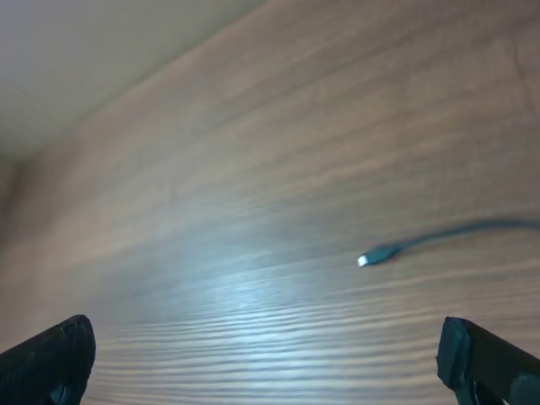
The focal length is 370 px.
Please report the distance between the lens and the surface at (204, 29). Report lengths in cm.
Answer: 67.5 cm.
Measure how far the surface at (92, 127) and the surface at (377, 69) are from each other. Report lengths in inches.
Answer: 25.8 in.
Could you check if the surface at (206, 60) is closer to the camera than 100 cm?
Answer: Yes.
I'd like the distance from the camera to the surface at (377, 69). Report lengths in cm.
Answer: 42.0 cm.
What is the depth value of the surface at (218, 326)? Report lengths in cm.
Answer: 40.4 cm.
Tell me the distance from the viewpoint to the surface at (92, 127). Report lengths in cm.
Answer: 81.5 cm.
